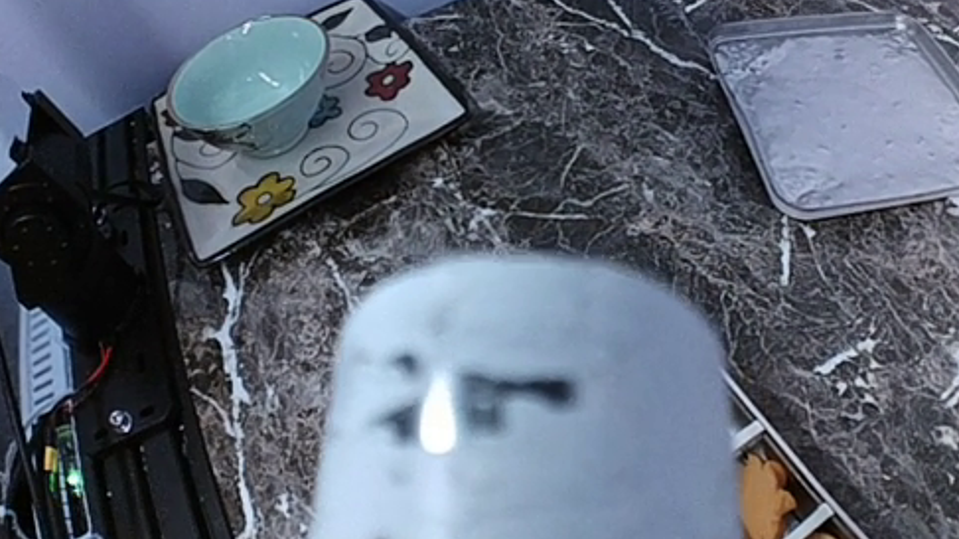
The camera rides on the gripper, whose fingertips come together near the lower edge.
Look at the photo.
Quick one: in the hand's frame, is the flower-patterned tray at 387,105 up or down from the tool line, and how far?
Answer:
7 cm down.
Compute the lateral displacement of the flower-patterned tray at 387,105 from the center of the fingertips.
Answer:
12 cm to the left.
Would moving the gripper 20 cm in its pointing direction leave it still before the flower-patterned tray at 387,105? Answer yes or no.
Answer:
Yes.
